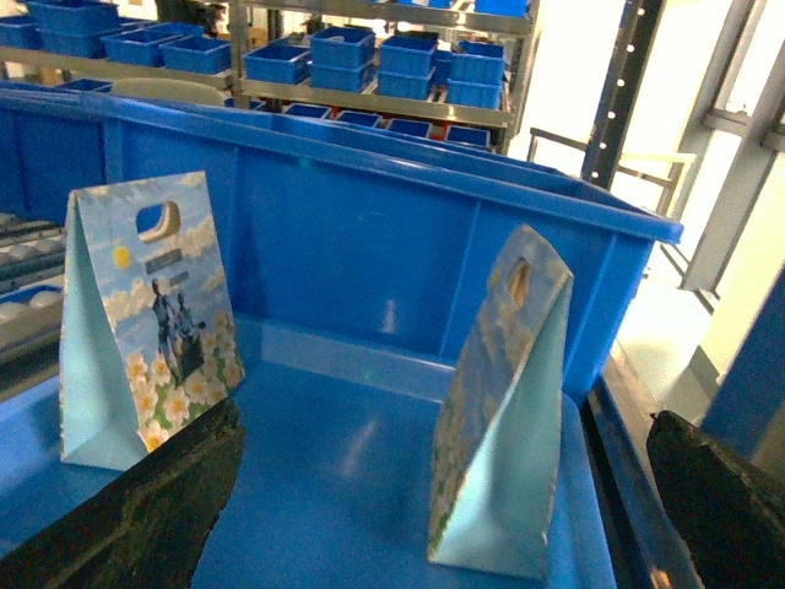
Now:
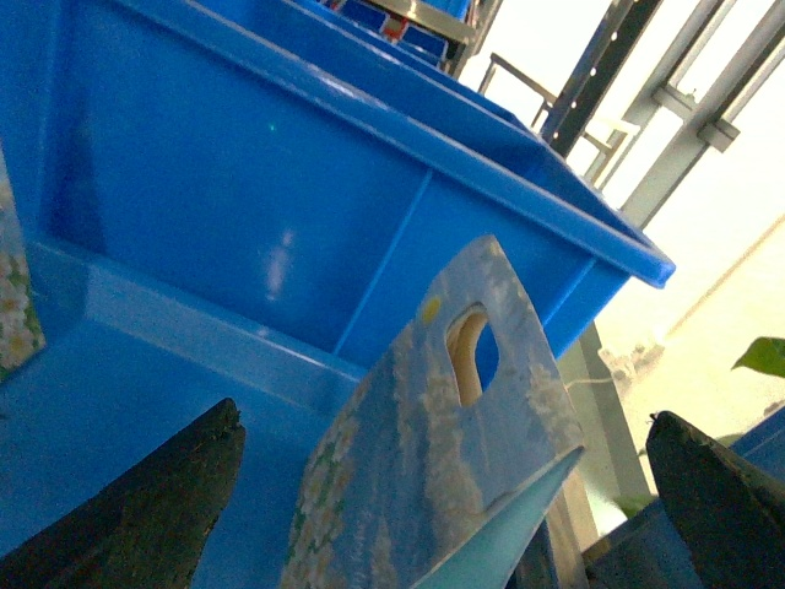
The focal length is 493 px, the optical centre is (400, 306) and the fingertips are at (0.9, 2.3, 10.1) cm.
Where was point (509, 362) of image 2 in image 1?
[537, 271]
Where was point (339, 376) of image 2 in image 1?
[444, 369]
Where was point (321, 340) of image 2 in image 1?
[429, 347]
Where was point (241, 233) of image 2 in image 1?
[359, 282]
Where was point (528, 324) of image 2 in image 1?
[546, 250]
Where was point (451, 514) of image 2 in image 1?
[520, 351]
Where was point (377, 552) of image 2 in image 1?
[486, 407]
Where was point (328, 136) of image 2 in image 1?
[403, 197]
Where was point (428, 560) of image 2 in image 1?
[512, 379]
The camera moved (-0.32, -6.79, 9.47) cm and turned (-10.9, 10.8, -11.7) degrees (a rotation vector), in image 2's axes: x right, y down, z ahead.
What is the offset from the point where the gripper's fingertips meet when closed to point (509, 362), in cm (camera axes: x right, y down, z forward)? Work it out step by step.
Same point in image 1: (537, 271)
Lens distortion: small
With the camera's turn undone = (537, 271) rotated by (10.9, -10.8, 11.7) degrees = (457, 197)
Parallax in y = 197 − 362 = -165 px
Pixels from centre = 197 − 306 = -109 px
Depth = (focal length × move down − pixels from centre × move ahead) ÷ parallax = (493 × (-6.79) − (-109) × 9.47) ÷ (-165) = (-3347.47 − (-1032.23)) ÷ (-165) = -2315.24 ÷ (-165) = 14.0 cm
Right of the camera = (x − centre x) × depth ÷ focal length = (509 − 400) × 14.0 ÷ 493 = 3.1 cm
Down from the camera = (y − centre y) × depth ÷ focal length = (362 − 306) × 14.0 ÷ 493 = 1.6 cm
Offset = (right, down, depth) − fingertips = (3.1, 1.6, 14.0) − (0.9, 2.3, 10.1) = (2.2, -0.7, 3.9) cm
Is that point where the fingertips would close? no
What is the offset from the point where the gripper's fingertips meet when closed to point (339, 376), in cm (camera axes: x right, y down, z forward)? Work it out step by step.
Same point in image 1: (444, 369)
Lens distortion: small
With the camera's turn undone = (444, 369) rotated by (10.9, -10.8, 11.7) degrees = (347, 273)
Parallax in y = 273 − 376 = -103 px
Pixels from centre = 273 − 306 = -33 px
Depth = (focal length × move down − pixels from centre × move ahead) ÷ parallax = (493 × (-6.79) − (-33) × 9.47) ÷ (-103) = (-3347.47 − (-312.51)) ÷ (-103) = -3034.96 ÷ (-103) = 29.5 cm
Right of the camera = (x − centre x) × depth ÷ focal length = (339 − 400) × 29.5 ÷ 493 = -3.7 cm
Down from the camera = (y − centre y) × depth ÷ focal length = (376 − 306) × 29.5 ÷ 493 = 4.2 cm
Offset = (right, down, depth) − fingertips = (-3.7, 4.2, 29.5) − (0.9, 2.3, 10.1) = (-4.6, 1.9, 19.4) cm
Is that point where the fingertips would close? no
